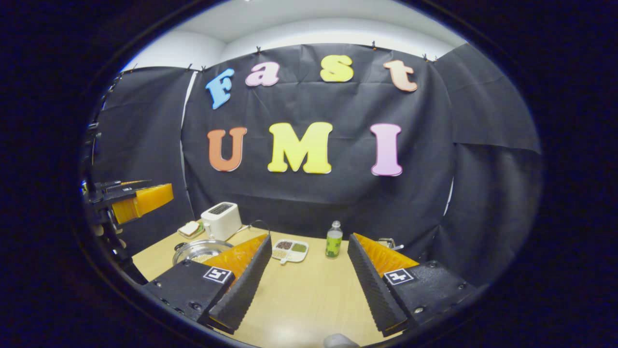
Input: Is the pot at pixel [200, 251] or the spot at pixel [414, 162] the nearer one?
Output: the pot at pixel [200, 251]
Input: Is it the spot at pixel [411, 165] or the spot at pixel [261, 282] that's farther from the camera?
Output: the spot at pixel [411, 165]
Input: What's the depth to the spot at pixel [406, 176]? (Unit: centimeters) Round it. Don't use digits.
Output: seventy-two centimetres
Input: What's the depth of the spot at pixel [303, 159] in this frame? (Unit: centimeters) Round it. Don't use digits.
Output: eighty-four centimetres
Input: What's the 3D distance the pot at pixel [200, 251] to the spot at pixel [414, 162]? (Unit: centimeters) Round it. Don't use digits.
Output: one hundred fourteen centimetres
